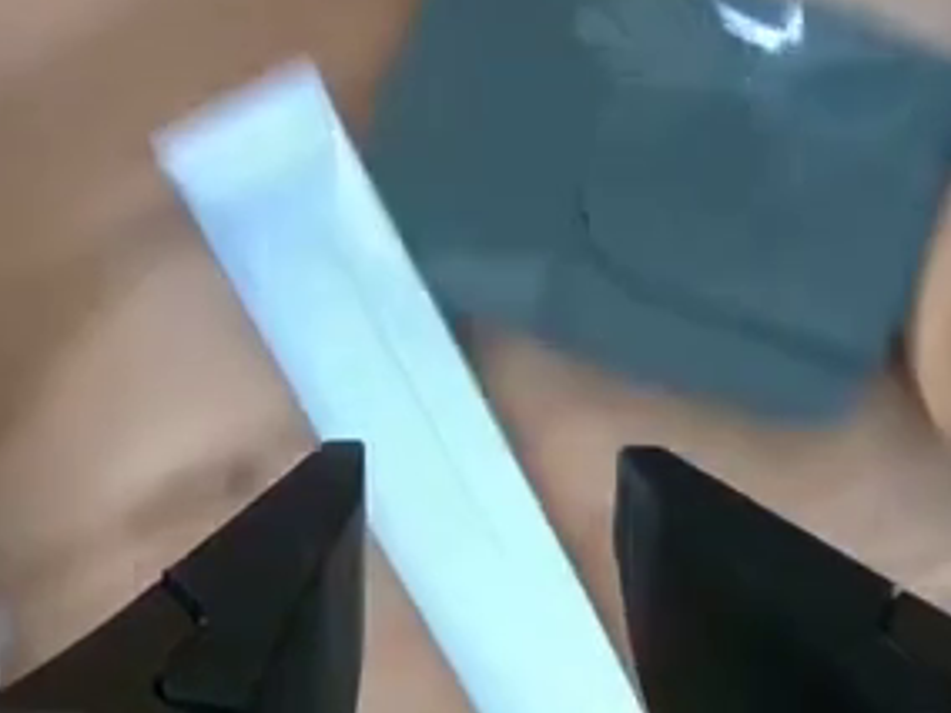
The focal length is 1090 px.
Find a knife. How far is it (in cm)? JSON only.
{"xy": [393, 426], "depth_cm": 19.0}
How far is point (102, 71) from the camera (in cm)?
17.0
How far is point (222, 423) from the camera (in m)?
0.192
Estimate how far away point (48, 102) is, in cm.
17.2
